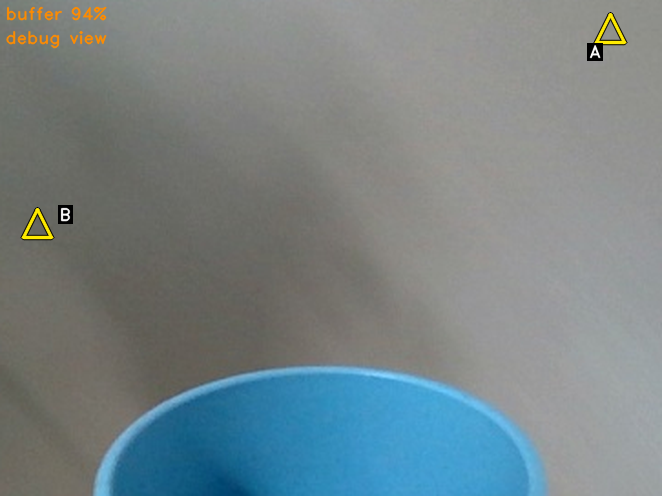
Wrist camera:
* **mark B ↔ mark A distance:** 235mm
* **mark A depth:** 259mm
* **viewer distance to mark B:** 299mm
